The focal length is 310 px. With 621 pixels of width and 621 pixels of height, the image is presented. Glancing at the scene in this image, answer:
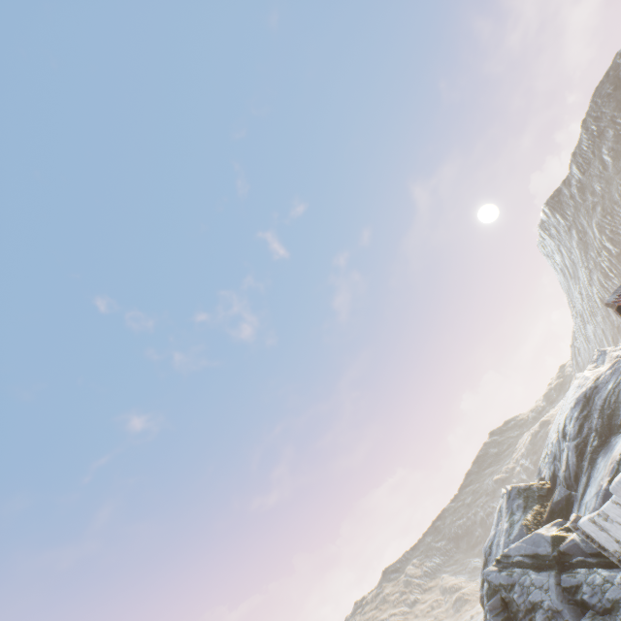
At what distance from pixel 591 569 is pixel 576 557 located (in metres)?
0.81

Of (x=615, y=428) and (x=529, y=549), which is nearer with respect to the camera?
(x=529, y=549)

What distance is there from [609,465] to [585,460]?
4.25 meters

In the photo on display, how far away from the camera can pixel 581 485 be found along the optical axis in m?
20.8

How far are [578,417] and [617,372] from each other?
433cm

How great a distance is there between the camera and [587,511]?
1842 centimetres

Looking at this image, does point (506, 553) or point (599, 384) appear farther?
point (599, 384)

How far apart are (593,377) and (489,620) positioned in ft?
62.3

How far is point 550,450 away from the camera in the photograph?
26422 mm

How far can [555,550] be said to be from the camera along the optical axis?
54.5ft

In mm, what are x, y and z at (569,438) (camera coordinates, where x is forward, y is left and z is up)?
(23359, -19454, -9599)

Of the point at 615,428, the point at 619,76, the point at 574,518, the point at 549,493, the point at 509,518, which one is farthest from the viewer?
the point at 619,76

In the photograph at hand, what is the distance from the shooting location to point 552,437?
27.0m

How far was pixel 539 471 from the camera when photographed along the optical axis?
2942 centimetres

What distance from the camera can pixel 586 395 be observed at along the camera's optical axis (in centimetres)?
2412

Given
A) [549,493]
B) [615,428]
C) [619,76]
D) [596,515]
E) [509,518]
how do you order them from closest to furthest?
[596,515] < [615,428] < [509,518] < [549,493] < [619,76]

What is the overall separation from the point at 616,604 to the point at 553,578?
8.27 feet

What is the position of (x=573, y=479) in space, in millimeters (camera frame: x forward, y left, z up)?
(21969, -18639, -11980)

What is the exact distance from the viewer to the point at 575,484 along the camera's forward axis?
71.6 ft

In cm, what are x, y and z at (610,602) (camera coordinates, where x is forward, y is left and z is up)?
(1345, -1300, -1263)

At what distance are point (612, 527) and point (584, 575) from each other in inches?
198

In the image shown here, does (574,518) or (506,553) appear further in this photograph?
(506,553)

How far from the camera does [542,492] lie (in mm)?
24250
